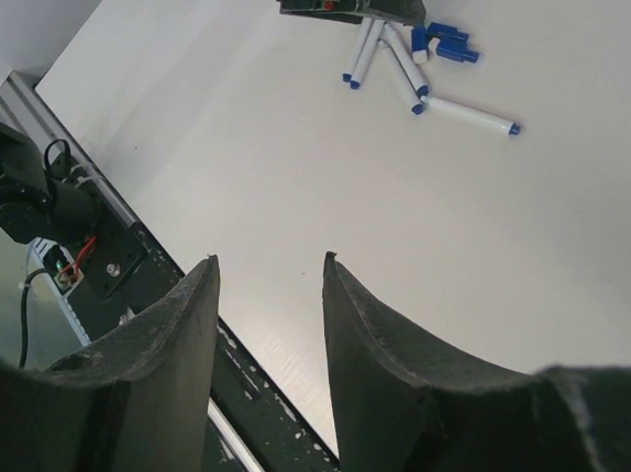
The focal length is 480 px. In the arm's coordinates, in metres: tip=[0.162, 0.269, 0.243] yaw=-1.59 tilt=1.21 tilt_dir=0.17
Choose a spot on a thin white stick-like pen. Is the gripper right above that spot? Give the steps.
Thin white stick-like pen: at (347, 69)
Going straight down, the gripper lands at: (416, 313)
Error right in the picture ≈ -0.043 m
Error up in the picture ≈ 0.218 m
Picture right, in the arm's axes = (cos(yaw), sin(yaw)) = (cos(-1.59), sin(-1.59)) = (-0.019, -1.000)
Picture up, in the arm's axes = (-sin(yaw), cos(yaw)) = (1.000, -0.019)
Move = error right × picture right + error up × picture up = -0.043 × (-0.019, -1.000) + 0.218 × (1.000, -0.019) = (0.219, 0.039) m
Target = tip + move = (0.162, 0.269) + (0.219, 0.039) = (0.381, 0.308) m
Distance to move = √(0.219² + 0.039²) = 0.222 m
Lined up (within 0.02 m)? 0.222 ≥ 0.02, so no
